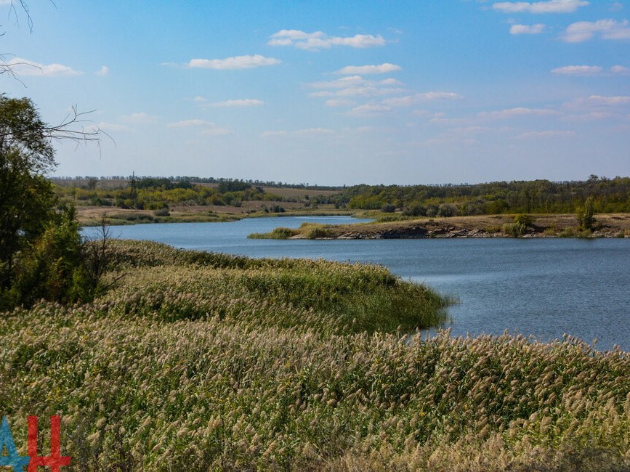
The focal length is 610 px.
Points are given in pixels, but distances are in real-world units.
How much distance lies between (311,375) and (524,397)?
122 inches

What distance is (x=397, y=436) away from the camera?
7.16 metres

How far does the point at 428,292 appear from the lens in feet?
85.3

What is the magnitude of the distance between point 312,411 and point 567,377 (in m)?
4.85

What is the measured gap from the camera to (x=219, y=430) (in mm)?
6604

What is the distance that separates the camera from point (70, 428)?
6.56 meters

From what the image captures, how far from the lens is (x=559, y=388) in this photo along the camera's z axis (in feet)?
32.5

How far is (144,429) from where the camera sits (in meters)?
6.80

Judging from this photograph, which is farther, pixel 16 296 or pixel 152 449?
pixel 16 296

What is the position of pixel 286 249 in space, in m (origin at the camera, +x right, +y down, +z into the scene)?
(-2.96, 1.41, 63.48)

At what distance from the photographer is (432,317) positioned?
22.2 meters

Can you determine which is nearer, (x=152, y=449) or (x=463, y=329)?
(x=152, y=449)

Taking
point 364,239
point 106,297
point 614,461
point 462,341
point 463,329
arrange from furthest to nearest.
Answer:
1. point 364,239
2. point 463,329
3. point 106,297
4. point 462,341
5. point 614,461

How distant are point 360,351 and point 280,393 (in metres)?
2.58

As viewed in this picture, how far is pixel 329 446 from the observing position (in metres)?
6.73

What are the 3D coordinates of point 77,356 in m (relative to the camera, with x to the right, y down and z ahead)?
(-3.80, 1.93, 9.66)

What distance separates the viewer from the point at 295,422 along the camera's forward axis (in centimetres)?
740

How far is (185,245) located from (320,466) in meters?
63.7

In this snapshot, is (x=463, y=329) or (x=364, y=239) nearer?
(x=463, y=329)

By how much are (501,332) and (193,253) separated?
727 inches

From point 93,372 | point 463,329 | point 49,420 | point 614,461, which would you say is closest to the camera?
point 614,461

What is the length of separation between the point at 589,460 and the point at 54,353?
793 centimetres

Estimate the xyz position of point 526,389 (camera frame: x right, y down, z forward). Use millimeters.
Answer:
(3313, 2410, 9651)
